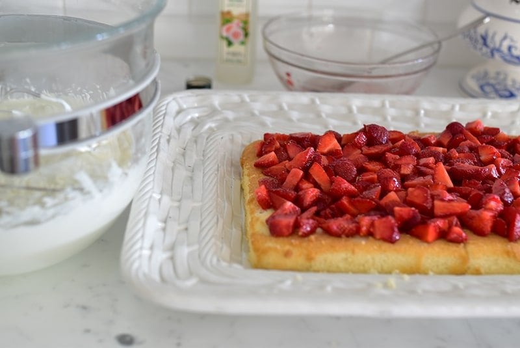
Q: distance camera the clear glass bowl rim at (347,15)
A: ~1282 millimeters
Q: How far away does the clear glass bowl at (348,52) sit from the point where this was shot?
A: ~1288 millimeters
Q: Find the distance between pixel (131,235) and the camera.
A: ~896 millimeters
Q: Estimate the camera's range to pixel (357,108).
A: ~1110 millimeters
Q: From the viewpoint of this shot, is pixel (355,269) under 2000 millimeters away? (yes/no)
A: yes
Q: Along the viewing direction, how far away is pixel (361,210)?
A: ~933 millimeters
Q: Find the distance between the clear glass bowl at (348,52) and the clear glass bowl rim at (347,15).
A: ~44 millimeters
